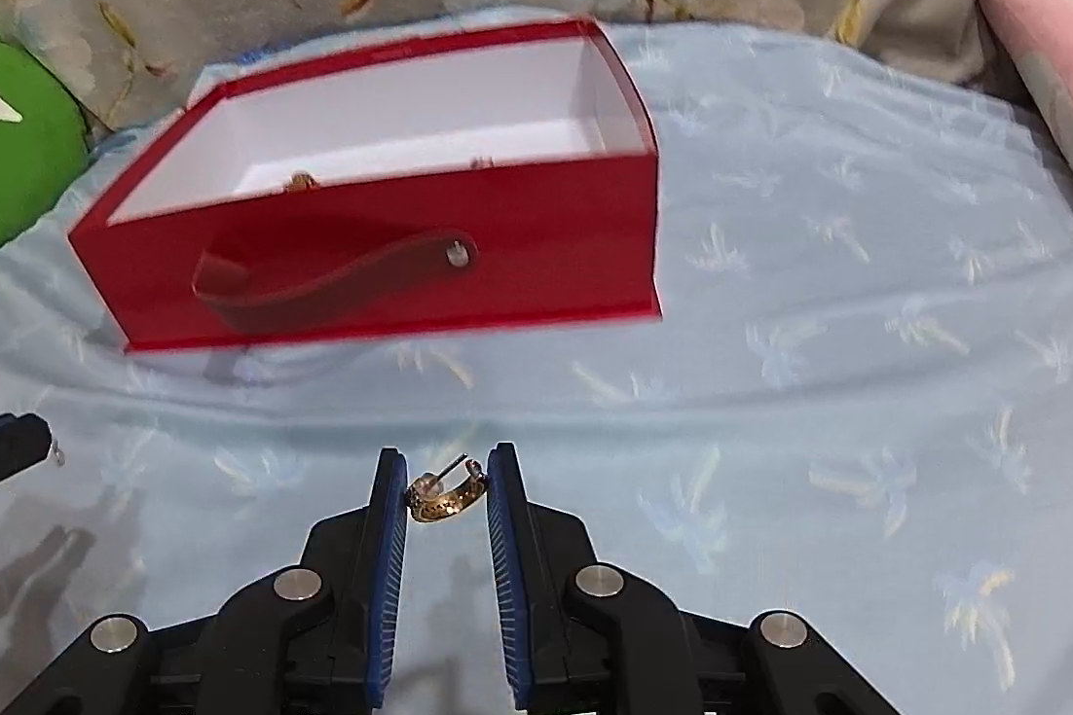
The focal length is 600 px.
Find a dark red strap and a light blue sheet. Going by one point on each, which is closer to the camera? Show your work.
Dark red strap: pixel (431, 257), depth ≈ 28.4 cm
Light blue sheet: pixel (912, 411), depth ≈ 21.2 cm
Compare the depths: 21.2 < 28.4
Answer: light blue sheet
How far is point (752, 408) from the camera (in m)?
0.24
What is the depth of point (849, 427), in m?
0.22
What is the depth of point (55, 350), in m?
0.37
